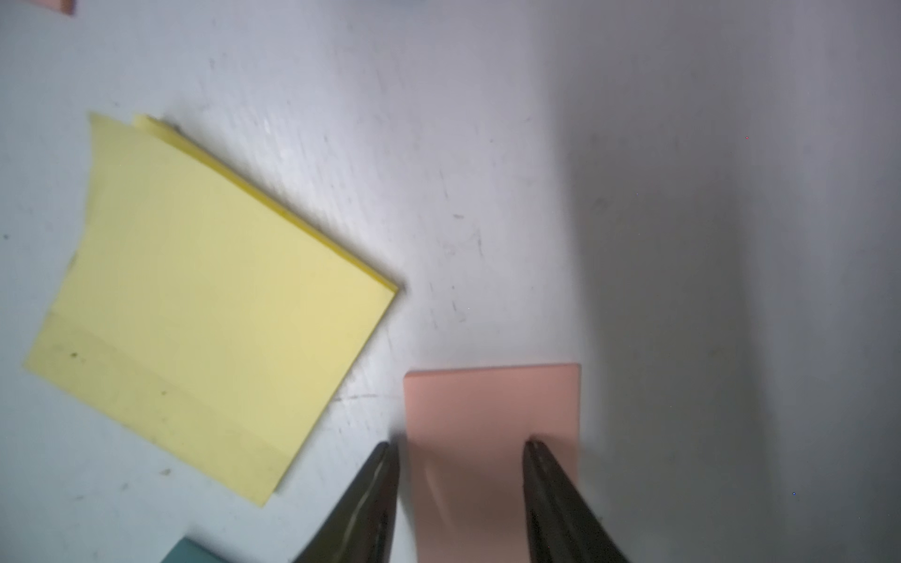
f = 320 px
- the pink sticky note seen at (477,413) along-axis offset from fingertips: 0.7 centimeters
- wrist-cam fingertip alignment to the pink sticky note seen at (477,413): Right: 0.7 centimeters and up: 1.1 centimeters
